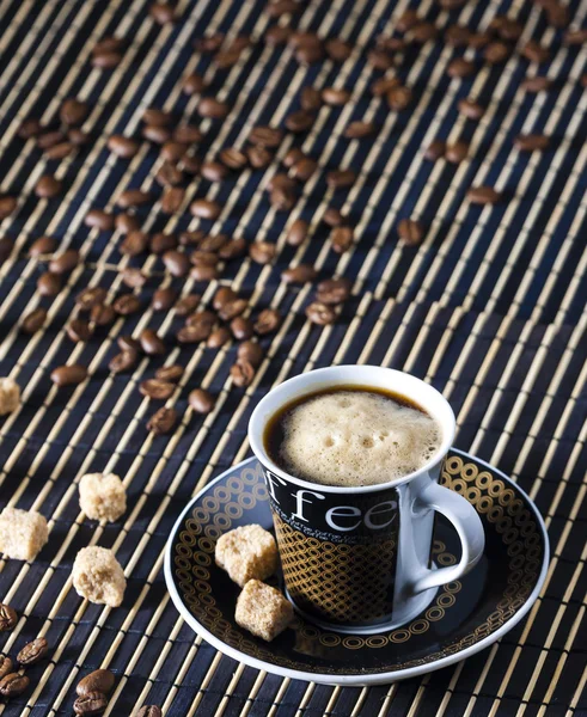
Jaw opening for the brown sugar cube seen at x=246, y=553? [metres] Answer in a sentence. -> The true width of the brown sugar cube seen at x=246, y=553 is 0.020 meters.
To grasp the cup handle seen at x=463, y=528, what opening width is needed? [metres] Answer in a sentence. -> The true width of the cup handle seen at x=463, y=528 is 0.023 meters.
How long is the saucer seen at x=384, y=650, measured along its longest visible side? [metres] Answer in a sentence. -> The length of the saucer seen at x=384, y=650 is about 0.117 meters.
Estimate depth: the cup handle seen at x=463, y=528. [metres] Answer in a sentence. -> From the look of it, the cup handle seen at x=463, y=528 is 0.482 meters from the camera.
